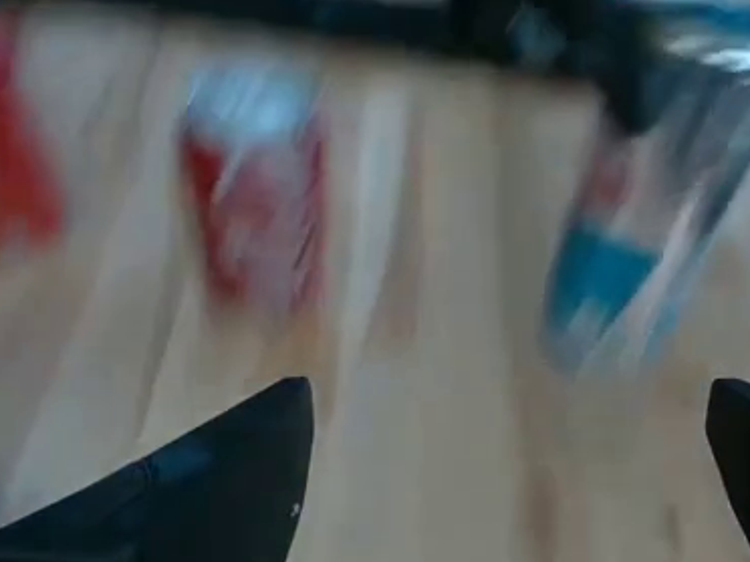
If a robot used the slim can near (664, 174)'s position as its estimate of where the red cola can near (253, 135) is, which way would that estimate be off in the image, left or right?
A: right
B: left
A
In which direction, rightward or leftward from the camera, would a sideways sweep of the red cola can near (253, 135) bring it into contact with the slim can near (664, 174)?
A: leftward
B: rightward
B
